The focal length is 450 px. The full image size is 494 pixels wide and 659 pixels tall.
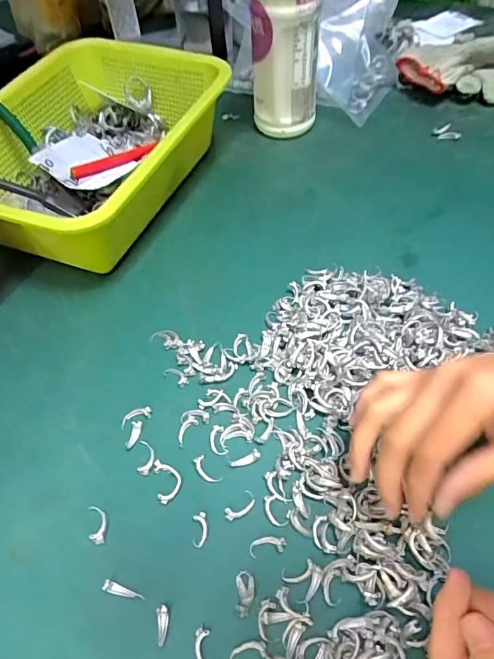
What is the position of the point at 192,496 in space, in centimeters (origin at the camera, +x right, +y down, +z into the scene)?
(-3.5, 10.8, 27.4)

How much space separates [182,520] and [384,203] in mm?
365

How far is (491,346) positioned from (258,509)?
0.209m

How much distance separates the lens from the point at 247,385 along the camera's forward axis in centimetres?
32.7

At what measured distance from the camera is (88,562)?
251 mm

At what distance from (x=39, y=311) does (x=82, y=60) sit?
0.893 ft

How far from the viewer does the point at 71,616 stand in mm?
231

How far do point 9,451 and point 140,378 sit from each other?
0.343 ft

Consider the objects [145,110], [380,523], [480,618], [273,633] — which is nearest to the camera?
[480,618]

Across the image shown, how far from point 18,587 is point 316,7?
20.81 inches

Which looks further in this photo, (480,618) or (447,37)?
(447,37)

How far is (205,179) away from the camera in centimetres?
51.1

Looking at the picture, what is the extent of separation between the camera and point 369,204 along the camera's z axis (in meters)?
0.481

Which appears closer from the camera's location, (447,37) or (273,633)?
(273,633)

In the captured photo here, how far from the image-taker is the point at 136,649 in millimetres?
216

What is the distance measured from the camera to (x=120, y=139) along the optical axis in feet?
1.707

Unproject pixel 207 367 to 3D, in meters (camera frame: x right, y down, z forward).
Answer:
(-0.030, 0.032, 0.340)

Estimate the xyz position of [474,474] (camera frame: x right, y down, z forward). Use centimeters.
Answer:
(11.5, 7.5, 21.8)

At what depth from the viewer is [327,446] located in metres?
0.292

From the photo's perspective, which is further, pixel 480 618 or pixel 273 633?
pixel 273 633

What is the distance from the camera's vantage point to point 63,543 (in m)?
0.261

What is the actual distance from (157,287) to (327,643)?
0.997ft

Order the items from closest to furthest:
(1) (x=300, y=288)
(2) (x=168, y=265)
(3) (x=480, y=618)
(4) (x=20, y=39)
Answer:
1. (3) (x=480, y=618)
2. (1) (x=300, y=288)
3. (2) (x=168, y=265)
4. (4) (x=20, y=39)
